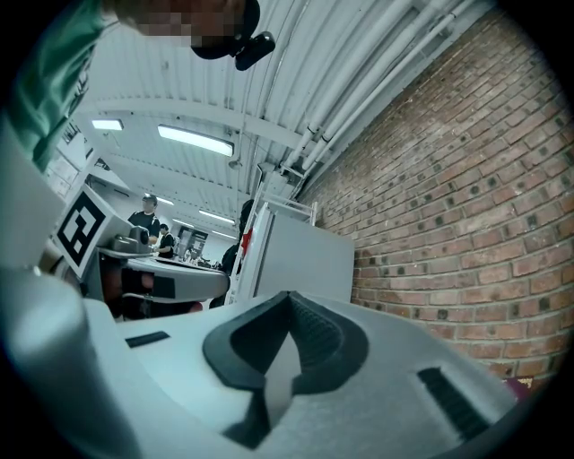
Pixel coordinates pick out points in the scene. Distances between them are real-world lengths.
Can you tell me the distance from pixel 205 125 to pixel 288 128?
1.236m

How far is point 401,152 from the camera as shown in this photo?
0.599 m

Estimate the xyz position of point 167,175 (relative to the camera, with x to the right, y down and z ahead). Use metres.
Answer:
(-3.197, -1.321, 2.749)

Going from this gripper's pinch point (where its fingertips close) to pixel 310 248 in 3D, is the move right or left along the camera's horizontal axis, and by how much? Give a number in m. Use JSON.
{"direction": "right", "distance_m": 0.113}

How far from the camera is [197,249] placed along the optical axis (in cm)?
418.8

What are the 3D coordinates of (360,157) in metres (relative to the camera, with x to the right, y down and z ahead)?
(0.605, -0.564, 0.976)

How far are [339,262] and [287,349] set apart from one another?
1.541 ft

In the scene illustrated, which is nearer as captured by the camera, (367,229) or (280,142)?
(367,229)

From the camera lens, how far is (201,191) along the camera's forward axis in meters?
3.275

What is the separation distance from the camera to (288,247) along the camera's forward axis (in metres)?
0.580

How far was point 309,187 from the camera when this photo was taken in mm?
1975

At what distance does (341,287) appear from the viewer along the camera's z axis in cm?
61.7

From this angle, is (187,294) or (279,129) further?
(279,129)

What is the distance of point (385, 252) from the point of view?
587mm

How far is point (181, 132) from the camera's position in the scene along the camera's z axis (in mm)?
1269

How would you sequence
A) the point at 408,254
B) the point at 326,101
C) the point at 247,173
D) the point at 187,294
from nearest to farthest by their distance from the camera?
the point at 187,294, the point at 408,254, the point at 326,101, the point at 247,173

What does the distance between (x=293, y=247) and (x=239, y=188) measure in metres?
2.951

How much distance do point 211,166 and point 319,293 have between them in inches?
116.22

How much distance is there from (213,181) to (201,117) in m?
1.845

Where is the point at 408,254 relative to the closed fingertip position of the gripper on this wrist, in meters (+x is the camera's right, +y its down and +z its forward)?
(0.532, 0.074, 0.362)

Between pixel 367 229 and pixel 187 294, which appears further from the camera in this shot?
pixel 367 229

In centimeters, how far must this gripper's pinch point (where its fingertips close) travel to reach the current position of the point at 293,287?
47.9

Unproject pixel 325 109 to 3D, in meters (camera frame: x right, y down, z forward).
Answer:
(0.314, -0.981, 0.921)

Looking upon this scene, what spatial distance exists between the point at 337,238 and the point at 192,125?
8.193 ft

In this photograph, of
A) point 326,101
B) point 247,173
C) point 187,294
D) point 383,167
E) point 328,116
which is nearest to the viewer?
point 187,294

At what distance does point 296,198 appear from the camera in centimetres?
238.4

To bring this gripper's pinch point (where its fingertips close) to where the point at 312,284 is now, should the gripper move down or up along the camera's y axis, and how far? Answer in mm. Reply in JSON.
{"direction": "down", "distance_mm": 214}
